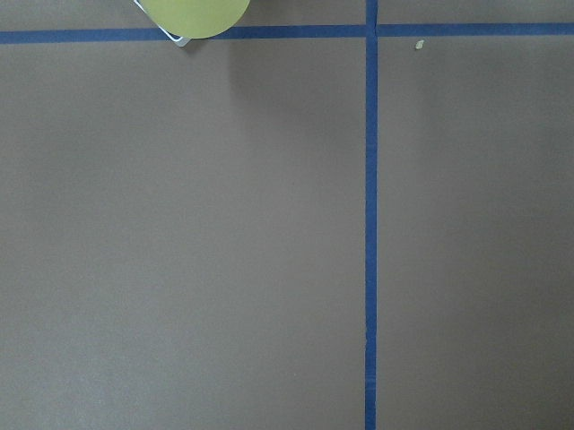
At what distance from the camera does point (149,104) appear, in centimeters? Round it.
35
Tell me the distance from the camera to point (178,343). In centimeters, please. Round it.
37
What's the camera depth reading for point (291,205), in centimeters? Round it.
36
From where this photo was taken, how far away is point (68,14), in centimeters? Round it.
34
